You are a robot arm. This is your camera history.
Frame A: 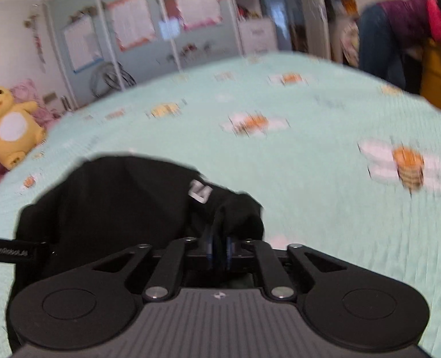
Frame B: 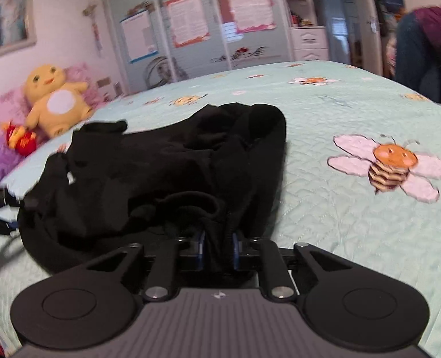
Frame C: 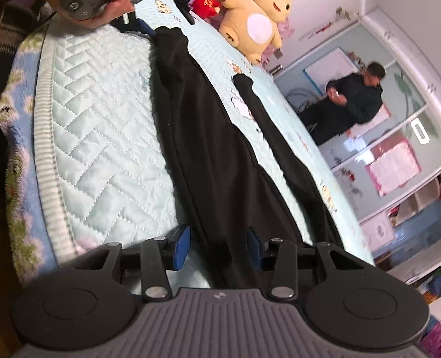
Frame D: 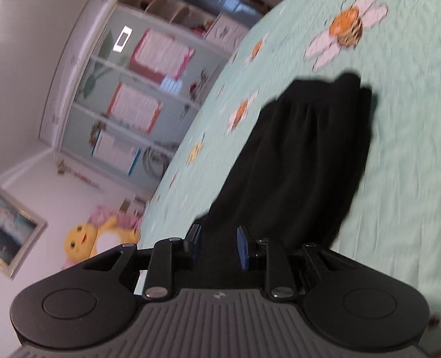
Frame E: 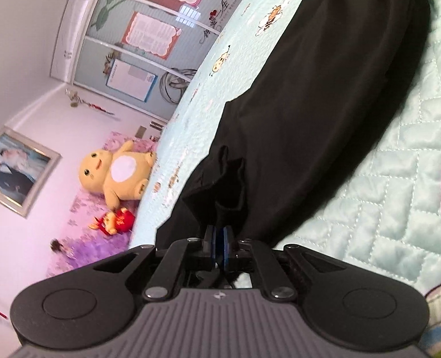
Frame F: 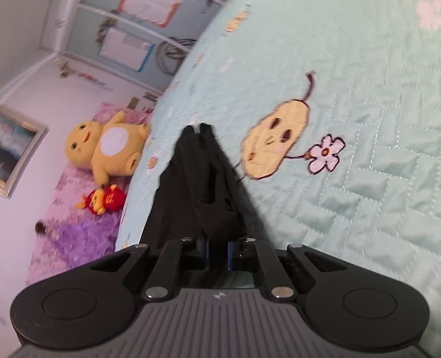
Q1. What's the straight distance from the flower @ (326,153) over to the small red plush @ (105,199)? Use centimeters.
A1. 128.6 centimetres

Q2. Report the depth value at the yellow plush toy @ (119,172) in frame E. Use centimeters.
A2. 148.5 centimetres

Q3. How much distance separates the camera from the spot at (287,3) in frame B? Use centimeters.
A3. 171.3 centimetres

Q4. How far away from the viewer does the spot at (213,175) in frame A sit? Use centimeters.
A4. 34.6 centimetres

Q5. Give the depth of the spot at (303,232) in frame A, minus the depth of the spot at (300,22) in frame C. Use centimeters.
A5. -144.1 centimetres

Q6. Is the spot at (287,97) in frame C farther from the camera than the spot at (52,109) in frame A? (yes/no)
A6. yes

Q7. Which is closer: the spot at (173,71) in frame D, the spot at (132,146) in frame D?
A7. the spot at (173,71) in frame D

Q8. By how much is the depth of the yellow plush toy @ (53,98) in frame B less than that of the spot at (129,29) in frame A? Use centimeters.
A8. 63.2 centimetres

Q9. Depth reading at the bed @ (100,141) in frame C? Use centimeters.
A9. 13.6 centimetres

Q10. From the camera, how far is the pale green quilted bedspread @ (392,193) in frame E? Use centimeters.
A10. 9.2 centimetres

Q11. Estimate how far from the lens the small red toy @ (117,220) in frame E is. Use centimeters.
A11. 133.3 centimetres

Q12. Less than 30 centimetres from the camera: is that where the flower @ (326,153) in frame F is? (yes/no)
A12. yes

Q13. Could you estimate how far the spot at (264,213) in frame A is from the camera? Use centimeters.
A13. 26.2 centimetres

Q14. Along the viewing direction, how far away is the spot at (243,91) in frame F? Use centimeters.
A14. 31.0 centimetres

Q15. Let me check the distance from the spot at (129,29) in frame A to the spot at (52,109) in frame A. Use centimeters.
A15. 116.5 centimetres

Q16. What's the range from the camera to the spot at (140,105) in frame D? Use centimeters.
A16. 239.1 centimetres

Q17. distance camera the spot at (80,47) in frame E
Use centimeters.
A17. 196.0 centimetres

